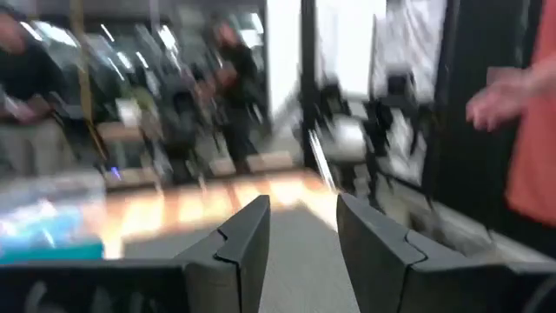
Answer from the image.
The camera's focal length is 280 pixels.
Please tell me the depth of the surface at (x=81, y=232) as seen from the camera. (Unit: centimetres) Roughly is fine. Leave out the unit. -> 52
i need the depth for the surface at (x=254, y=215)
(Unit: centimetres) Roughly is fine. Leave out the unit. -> 9
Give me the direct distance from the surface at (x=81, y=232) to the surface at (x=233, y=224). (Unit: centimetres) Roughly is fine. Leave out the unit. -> 58
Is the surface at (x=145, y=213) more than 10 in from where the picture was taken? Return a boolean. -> true
